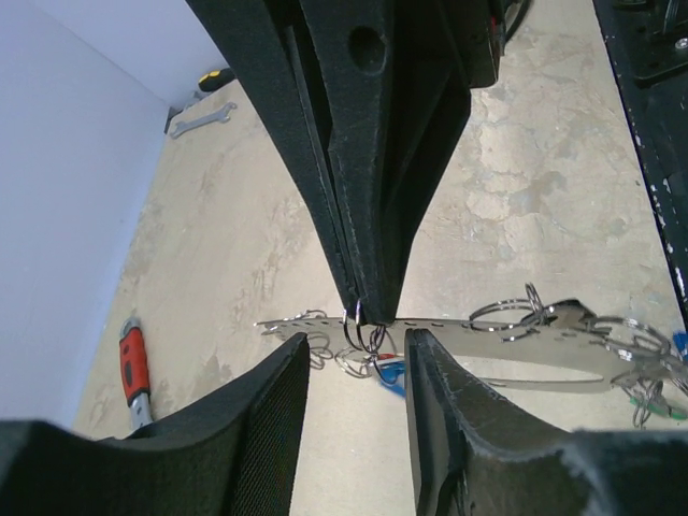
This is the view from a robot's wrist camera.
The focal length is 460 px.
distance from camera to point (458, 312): 352 mm
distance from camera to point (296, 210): 535 mm
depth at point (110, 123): 832 mm
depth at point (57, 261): 712 mm
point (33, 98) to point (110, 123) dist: 114 mm
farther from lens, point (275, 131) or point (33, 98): point (33, 98)
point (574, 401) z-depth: 277 mm
